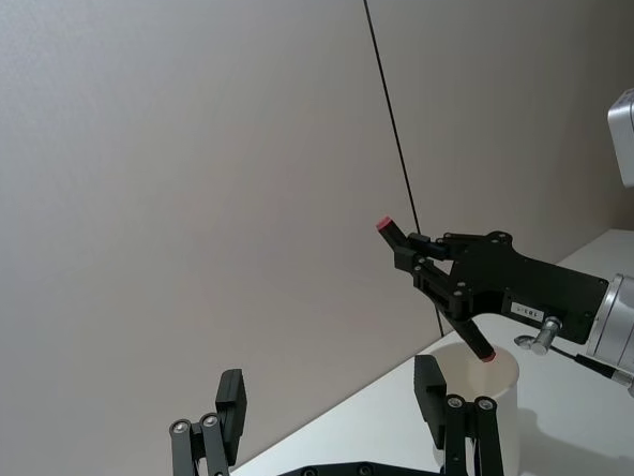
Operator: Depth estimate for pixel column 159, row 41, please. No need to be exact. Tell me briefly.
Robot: 40 cm, roughly.
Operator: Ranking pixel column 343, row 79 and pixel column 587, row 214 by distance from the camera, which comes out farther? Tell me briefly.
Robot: Pixel column 587, row 214 is further away.
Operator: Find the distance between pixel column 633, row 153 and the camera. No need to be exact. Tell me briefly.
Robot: Maybe 20 cm.
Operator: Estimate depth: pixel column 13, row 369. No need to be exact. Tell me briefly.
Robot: 38 cm from the camera.
